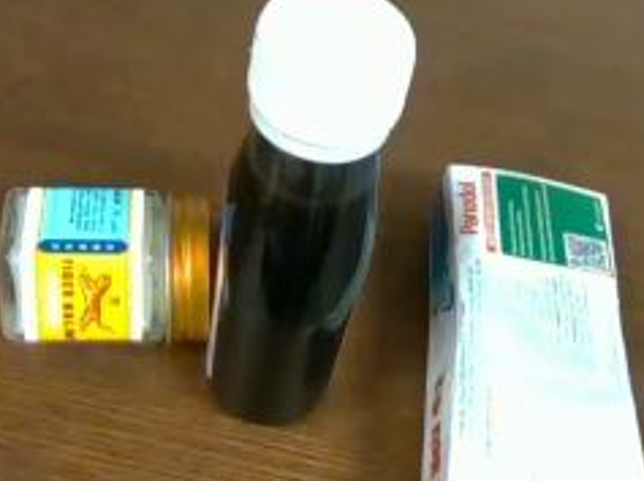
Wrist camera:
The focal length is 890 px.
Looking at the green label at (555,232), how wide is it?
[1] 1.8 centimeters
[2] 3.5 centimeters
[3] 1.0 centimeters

2

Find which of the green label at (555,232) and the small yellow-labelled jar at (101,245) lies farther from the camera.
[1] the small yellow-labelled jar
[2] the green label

2

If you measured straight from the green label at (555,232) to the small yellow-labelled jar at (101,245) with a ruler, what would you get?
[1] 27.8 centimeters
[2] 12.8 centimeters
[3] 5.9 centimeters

2

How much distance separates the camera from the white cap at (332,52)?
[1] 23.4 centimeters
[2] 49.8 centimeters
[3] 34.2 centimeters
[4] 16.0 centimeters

4

